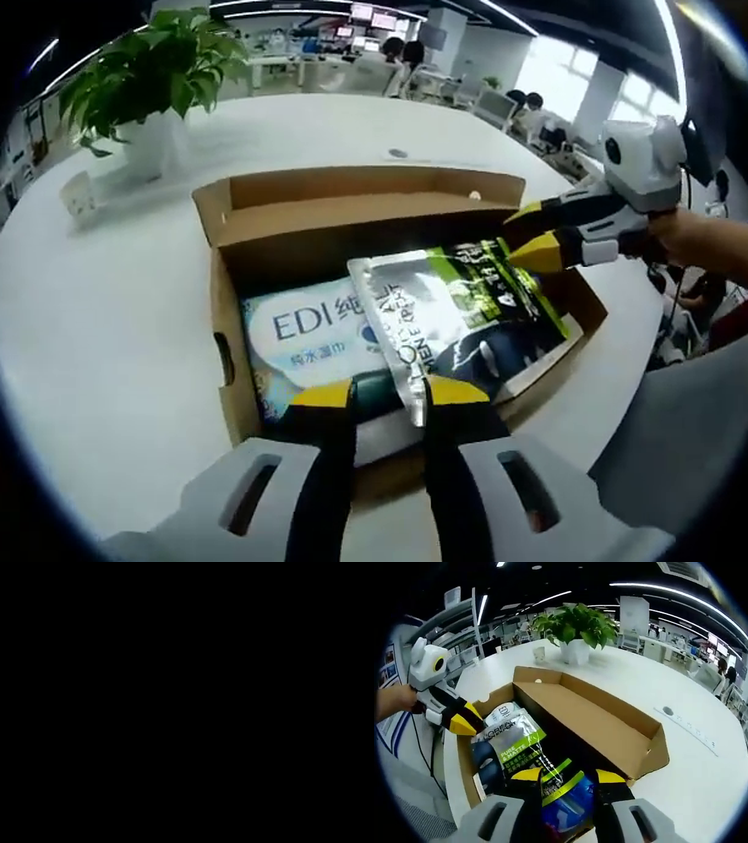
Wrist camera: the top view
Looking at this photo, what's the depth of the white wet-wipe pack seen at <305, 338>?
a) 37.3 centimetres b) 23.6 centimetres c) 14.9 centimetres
c)

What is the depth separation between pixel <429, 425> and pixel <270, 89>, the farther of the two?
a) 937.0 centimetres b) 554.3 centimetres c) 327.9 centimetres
c)

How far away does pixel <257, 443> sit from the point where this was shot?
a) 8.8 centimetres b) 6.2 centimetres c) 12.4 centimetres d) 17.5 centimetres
b)

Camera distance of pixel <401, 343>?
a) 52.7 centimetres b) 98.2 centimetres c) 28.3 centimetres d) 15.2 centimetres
d)

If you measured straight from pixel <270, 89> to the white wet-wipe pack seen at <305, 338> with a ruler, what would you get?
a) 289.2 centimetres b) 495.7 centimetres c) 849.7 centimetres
b)

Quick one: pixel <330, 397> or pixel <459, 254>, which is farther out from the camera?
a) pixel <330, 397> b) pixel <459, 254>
b)

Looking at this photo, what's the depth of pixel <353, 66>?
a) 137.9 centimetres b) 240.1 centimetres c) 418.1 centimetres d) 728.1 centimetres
a)

